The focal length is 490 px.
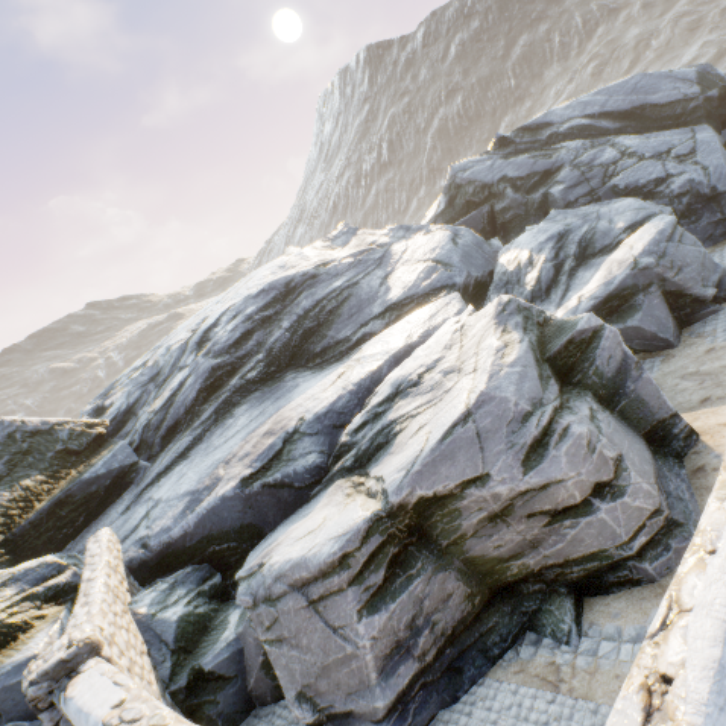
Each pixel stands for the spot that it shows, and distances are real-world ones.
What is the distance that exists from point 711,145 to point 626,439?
49.8ft

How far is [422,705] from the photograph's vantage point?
6438mm

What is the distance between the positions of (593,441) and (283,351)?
11.1 meters

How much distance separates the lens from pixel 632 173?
1662 centimetres

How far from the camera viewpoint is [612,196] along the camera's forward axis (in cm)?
1672

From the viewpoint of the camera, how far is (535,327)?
27.8 feet

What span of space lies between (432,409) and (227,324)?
11.6 meters

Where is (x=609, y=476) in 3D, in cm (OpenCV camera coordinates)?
(312, 141, 598)

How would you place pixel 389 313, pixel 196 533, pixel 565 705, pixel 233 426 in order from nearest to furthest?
pixel 565 705, pixel 196 533, pixel 233 426, pixel 389 313

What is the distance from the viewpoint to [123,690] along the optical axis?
500 centimetres

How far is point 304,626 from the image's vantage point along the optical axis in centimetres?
698

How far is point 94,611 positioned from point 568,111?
24320 mm

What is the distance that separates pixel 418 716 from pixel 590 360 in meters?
5.51

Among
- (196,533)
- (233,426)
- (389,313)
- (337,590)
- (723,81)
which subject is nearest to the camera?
(337,590)

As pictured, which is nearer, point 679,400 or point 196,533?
point 679,400

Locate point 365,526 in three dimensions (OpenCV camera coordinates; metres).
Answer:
(0.06, 2.09, 6.54)

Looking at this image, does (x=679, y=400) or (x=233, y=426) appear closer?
(x=679, y=400)

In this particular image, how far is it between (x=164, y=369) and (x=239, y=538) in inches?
381

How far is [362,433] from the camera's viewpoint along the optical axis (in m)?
9.38

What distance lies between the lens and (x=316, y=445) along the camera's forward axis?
10344mm

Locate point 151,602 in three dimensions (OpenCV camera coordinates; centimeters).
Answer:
(-364, 412, 931)

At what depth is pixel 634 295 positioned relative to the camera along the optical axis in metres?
11.3

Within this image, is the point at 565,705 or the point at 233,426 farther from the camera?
the point at 233,426
